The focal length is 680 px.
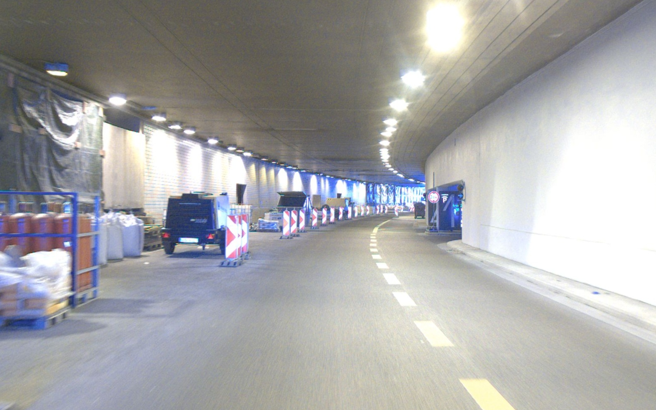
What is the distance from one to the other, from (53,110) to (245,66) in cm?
538

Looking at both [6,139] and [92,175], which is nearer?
[6,139]

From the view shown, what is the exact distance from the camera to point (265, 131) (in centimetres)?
2932

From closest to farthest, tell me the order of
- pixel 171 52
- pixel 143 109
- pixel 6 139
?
1. pixel 171 52
2. pixel 6 139
3. pixel 143 109

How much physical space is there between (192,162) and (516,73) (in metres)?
18.9

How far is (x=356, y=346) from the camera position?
288 inches

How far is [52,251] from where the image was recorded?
9.95m

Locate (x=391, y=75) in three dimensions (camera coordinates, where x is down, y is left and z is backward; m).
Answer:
(-2.92, -1.51, -15.99)

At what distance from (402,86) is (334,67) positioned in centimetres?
302

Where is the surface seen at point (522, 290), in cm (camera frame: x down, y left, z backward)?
(146, -350, -1208)

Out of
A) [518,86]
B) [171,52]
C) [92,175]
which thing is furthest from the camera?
[92,175]

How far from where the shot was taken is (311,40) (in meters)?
12.8

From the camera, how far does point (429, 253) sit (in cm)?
2095

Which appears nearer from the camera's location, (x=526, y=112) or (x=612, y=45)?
(x=612, y=45)

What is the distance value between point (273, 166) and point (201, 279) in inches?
1540

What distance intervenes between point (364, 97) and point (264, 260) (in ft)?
17.7

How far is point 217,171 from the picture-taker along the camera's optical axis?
36358 millimetres

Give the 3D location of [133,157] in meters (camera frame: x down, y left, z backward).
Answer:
(-1.55, 6.61, -23.13)

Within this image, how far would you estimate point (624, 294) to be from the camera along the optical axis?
1063cm

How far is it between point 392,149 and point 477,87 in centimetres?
1977

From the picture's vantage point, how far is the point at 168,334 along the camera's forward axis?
8005mm

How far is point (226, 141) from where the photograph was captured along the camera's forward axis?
1354 inches

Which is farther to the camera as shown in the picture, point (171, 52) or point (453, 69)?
point (453, 69)
